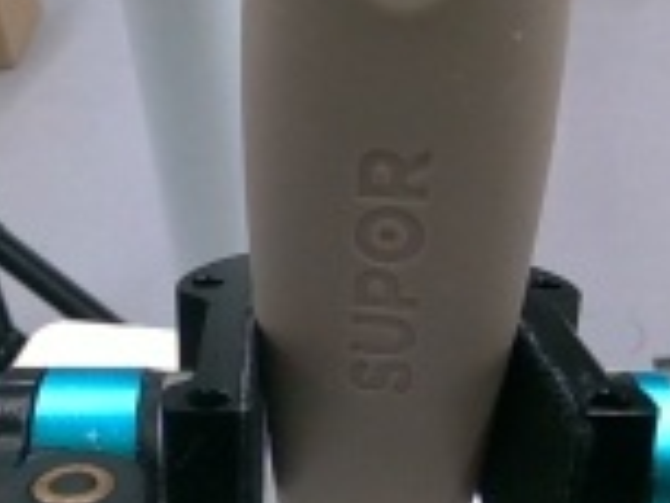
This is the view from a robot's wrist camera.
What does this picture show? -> It shows a close-up of a smooth taupe handle with the word SUPOR on it, positioned between the black jaws of a gripper.
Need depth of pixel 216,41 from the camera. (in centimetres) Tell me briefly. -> The scene depth at pixel 216,41 is 15.8 cm.
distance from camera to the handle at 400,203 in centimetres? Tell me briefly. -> The depth of the handle at 400,203 is 8.1 cm.
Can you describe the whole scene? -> A smooth grey-brown handle with SUPOR lettering running up it fills the middle of the view, between black gripper parts. Shiny bright blue pieces appear at the lower left and right edges. Behind it are a pale surface, a blurry pale green upright shape and a dark cable-like shape on the left.
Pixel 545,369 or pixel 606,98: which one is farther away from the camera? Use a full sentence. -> Of pixel 545,369 and pixel 606,98, the more remote from the camera is pixel 606,98.
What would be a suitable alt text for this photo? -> A grey-brown handle marked SUPOR sits between two black gripper jaws.
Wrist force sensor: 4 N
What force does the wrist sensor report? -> The wrist sensor reports a force of 4 N.
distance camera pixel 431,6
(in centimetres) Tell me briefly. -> The distance between the lens and pixel 431,6 is 7.3 cm.
